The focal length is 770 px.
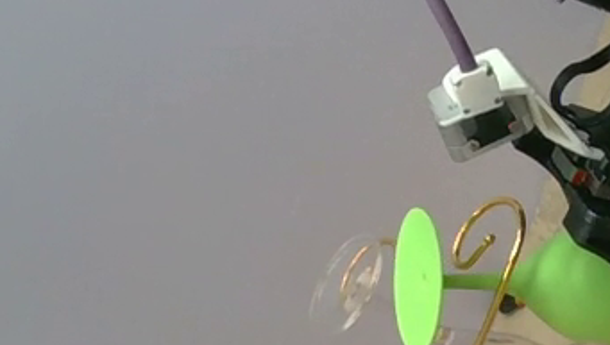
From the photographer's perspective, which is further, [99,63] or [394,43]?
[394,43]

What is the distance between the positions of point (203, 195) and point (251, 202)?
4.9 cm

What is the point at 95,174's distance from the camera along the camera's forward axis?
0.71 metres

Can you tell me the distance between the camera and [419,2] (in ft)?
2.92

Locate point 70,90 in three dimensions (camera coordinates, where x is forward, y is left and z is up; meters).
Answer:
(0.714, 0.205, 0.071)

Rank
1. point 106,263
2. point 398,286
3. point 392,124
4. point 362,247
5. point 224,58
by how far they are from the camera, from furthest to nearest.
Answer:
point 392,124 > point 224,58 > point 106,263 > point 362,247 > point 398,286

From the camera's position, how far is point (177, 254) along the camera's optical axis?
73.7cm

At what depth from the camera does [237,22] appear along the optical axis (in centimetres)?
79.2

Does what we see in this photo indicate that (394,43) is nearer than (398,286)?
No

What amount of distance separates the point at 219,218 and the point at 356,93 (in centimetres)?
20.8

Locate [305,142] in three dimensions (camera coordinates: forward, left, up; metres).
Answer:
(0.807, -0.002, 0.030)

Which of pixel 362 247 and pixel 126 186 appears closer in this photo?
pixel 362 247

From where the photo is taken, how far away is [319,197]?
2.644ft

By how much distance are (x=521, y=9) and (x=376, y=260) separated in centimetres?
59.8

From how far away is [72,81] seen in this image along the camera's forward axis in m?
0.72

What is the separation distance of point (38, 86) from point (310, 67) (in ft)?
0.88

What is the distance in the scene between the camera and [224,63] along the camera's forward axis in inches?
30.71

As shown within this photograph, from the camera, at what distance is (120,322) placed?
70.6 centimetres

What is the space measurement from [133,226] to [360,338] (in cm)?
26.3

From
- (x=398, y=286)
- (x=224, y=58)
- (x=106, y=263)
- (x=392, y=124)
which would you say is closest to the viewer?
(x=398, y=286)

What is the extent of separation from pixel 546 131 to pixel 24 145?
0.49 m

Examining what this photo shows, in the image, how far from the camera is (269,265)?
0.77 m

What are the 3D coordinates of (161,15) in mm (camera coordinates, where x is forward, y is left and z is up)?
(758, 132, 146)
